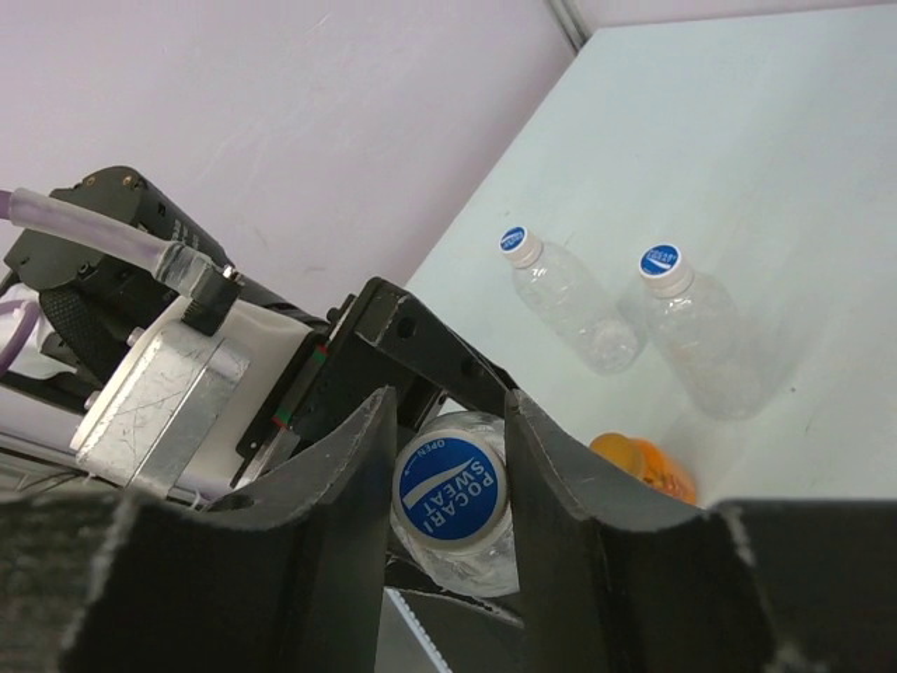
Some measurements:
The forward distance from the fingertips along the approach axis to the orange bottle is four inches.
In the photo, the orange bottle is found to the right of the gripper.
The little blue cap seen at (450, 483) is at a depth of five inches.
